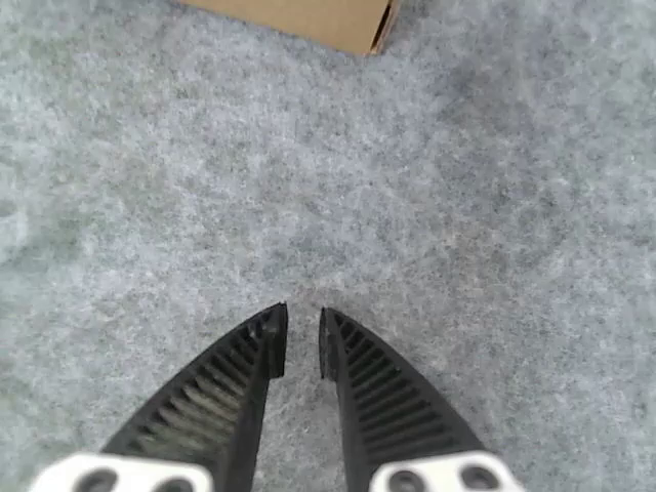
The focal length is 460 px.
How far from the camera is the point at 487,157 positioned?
0.15m

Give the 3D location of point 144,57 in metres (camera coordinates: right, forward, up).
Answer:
(-0.059, 0.141, 0.057)

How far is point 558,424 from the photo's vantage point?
14.3 cm

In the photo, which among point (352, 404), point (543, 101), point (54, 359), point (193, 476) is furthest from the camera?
point (543, 101)

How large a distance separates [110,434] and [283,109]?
10.8 centimetres

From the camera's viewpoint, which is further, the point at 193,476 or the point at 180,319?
the point at 180,319

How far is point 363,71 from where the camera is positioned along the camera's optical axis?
0.482 feet

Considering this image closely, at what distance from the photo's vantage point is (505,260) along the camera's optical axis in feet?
0.48

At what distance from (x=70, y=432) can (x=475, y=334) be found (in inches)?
4.74

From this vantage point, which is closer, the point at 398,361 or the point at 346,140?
the point at 398,361

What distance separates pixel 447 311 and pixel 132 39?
127mm

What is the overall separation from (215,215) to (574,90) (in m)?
0.12

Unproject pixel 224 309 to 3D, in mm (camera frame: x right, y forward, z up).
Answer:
(-33, 136, -18)

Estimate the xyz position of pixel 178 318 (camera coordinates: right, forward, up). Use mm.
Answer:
(-46, 135, -21)

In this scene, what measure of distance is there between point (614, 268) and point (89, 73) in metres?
0.17

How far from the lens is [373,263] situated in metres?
0.14

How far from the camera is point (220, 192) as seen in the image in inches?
5.48

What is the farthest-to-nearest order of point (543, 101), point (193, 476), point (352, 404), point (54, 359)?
point (543, 101) > point (54, 359) > point (352, 404) > point (193, 476)

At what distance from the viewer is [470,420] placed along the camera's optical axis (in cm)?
14.0

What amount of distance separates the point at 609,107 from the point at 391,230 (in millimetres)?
84

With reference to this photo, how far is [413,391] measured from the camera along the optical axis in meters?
0.10

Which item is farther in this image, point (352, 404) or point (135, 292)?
point (135, 292)

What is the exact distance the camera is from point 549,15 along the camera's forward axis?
6.03 inches
